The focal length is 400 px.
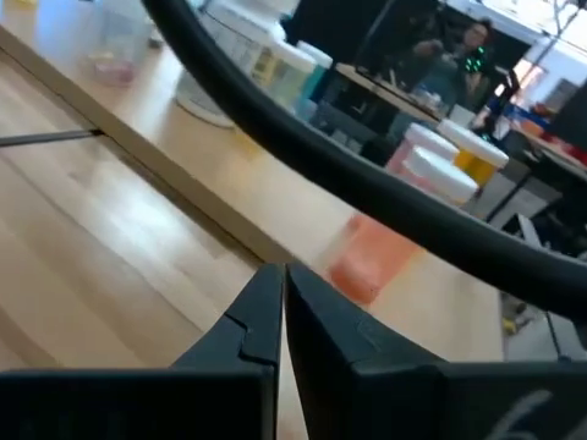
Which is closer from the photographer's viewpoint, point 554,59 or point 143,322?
point 143,322

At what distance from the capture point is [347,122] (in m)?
2.79

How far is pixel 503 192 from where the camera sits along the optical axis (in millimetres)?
3138

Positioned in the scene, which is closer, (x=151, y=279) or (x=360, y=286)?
(x=360, y=286)

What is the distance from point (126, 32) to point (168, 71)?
79mm

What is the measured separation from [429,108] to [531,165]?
884 mm

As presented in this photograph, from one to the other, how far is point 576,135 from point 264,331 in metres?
3.23

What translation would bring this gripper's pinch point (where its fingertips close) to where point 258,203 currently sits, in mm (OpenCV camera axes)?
(-16, -26, 84)

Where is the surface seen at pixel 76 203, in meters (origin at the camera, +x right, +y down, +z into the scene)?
(-0.198, -0.015, 0.339)

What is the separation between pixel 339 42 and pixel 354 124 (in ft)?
3.92

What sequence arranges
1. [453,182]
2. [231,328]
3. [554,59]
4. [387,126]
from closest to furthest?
[231,328] < [453,182] < [387,126] < [554,59]

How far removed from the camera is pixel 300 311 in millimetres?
89

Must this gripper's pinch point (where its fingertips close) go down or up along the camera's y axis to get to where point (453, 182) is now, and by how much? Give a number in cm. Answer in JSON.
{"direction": "up", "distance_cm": 3.3}

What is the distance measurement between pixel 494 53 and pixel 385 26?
883 mm

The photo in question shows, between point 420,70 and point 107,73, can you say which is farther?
point 420,70

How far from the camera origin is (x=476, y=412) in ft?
0.12

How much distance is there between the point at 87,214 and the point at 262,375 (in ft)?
1.16

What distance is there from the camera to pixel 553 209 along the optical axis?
310.2 centimetres

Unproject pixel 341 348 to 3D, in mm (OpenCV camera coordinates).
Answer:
(8, 21, 65)

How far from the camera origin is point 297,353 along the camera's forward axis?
9.3 centimetres

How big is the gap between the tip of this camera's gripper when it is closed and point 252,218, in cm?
7.4

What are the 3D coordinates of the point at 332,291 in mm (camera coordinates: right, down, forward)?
(8, 16, 88)

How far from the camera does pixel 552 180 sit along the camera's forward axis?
9.429 feet

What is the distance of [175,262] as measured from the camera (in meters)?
0.35

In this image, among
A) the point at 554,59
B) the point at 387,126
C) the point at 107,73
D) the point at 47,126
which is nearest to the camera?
the point at 107,73

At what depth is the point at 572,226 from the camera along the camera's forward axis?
9.626 feet

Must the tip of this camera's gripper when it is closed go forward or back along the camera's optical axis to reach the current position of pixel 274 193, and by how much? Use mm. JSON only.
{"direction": "forward", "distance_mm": 101}
